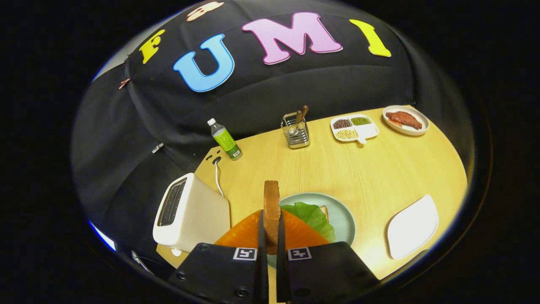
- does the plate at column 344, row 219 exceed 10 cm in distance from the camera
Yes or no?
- yes
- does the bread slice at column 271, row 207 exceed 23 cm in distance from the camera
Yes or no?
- no
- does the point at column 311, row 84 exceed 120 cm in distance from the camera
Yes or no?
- no
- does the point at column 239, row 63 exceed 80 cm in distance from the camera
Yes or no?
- no
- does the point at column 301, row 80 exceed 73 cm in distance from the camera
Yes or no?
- no
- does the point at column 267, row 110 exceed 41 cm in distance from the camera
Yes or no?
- yes
